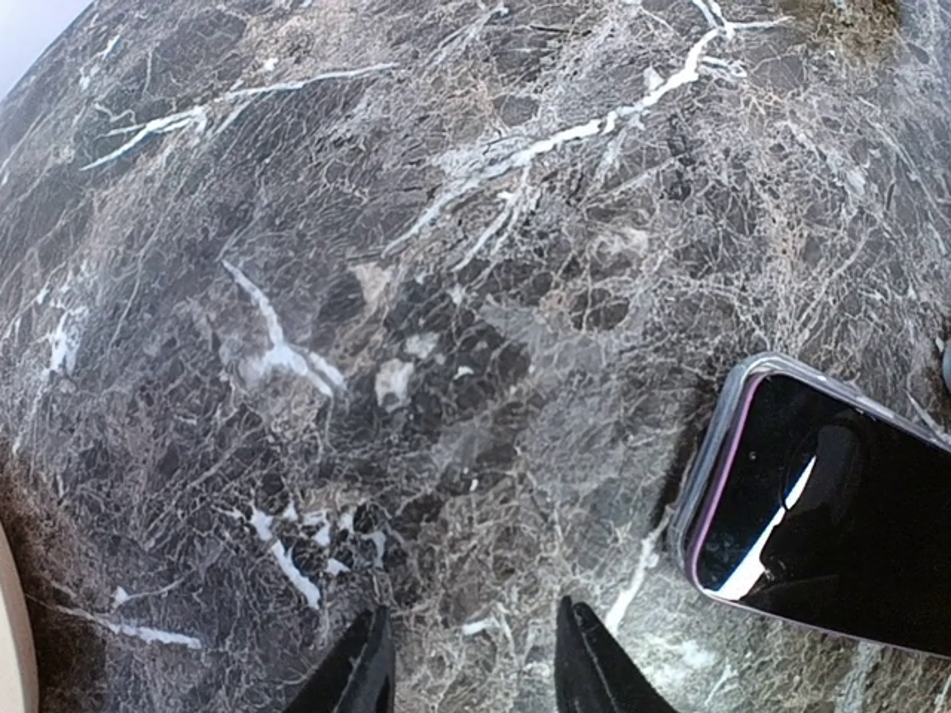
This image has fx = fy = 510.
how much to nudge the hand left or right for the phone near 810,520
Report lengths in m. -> right 0.102
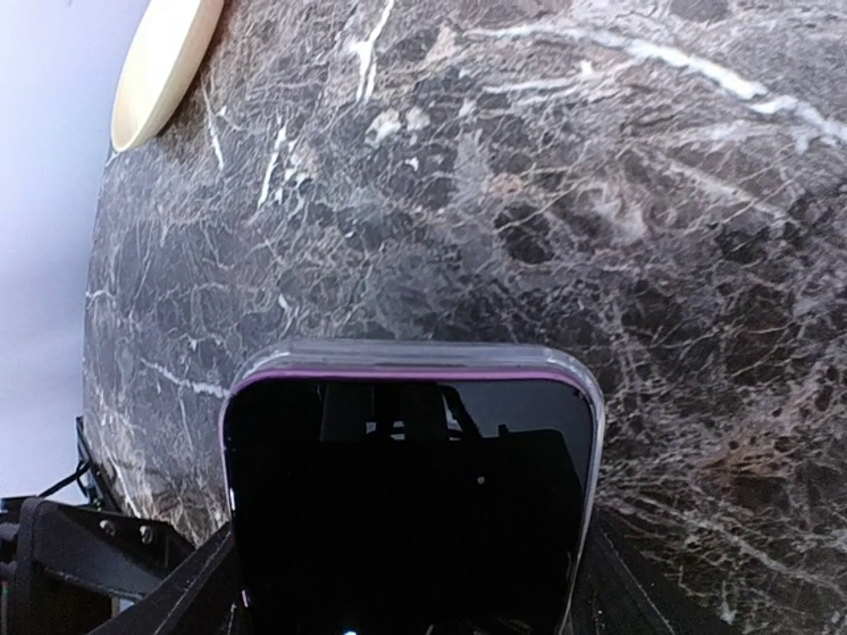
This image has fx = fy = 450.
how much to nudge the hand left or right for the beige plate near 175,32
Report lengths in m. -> left 0.212
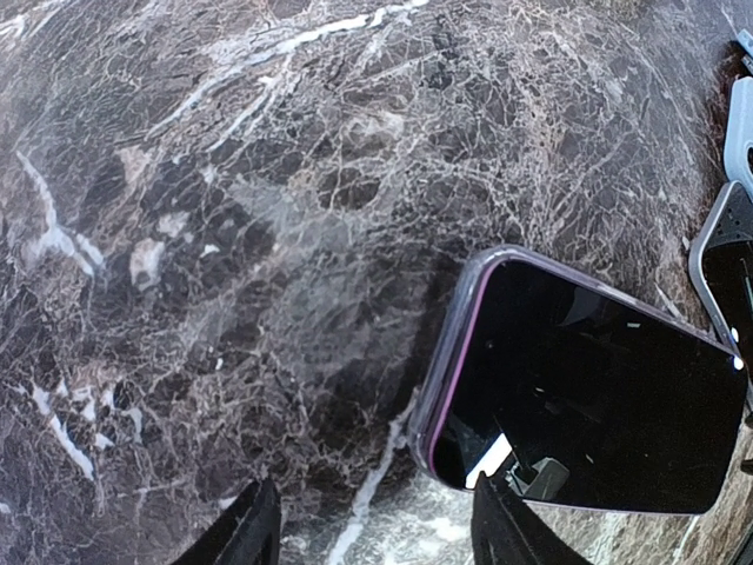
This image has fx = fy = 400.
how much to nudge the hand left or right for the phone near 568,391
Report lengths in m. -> right 0.059
